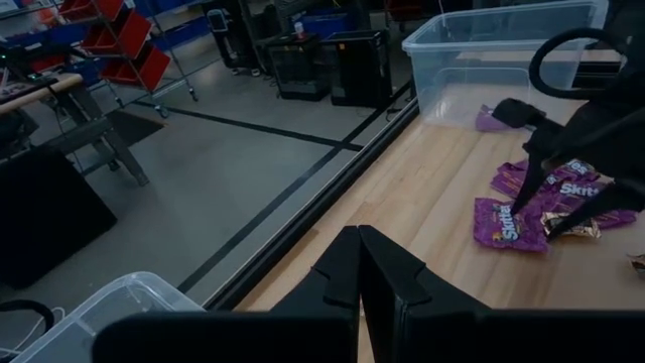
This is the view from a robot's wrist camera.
Input: Could you tell me how far to the left or right the bin @ (474, 46) is from the fingers (millimetres)?
Output: right: 196 millimetres
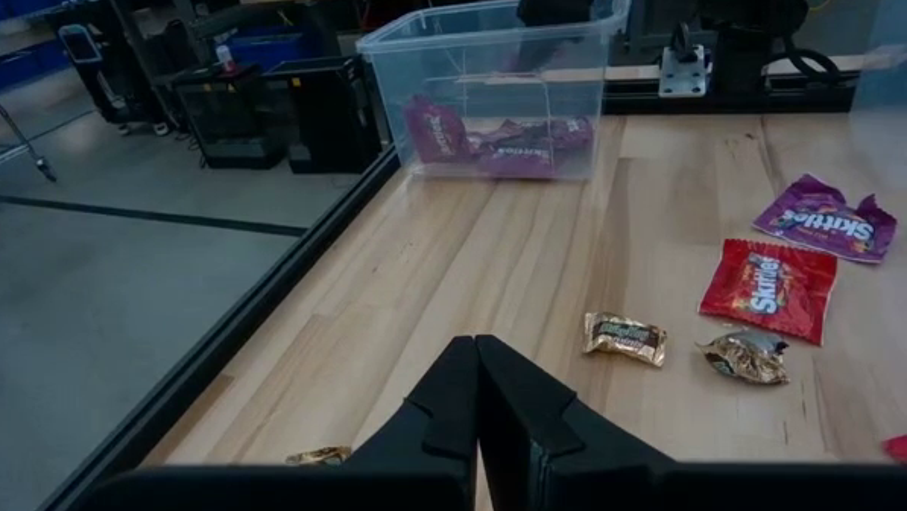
Input: Could you tell me how far to the left or right the bin @ (489, 81) is from the fingers (millimetres)?
Output: right: 50 millimetres
